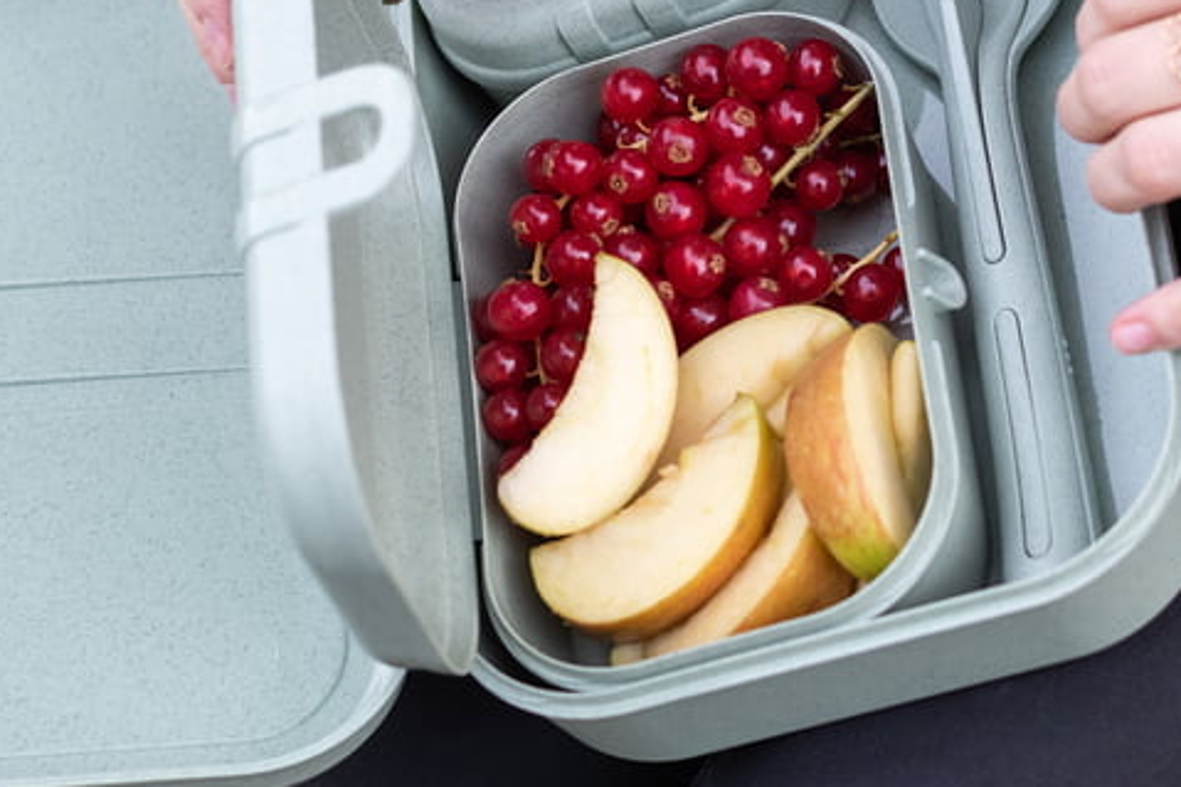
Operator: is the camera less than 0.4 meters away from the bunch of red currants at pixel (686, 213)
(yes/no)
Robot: No.
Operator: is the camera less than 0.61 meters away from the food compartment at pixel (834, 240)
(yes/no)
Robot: No.
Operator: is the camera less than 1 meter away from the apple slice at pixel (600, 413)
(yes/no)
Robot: Yes.
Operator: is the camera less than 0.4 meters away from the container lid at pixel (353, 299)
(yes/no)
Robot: No.
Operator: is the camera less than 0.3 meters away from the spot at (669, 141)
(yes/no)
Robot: No.
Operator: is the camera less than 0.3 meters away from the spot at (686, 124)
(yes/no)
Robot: No.
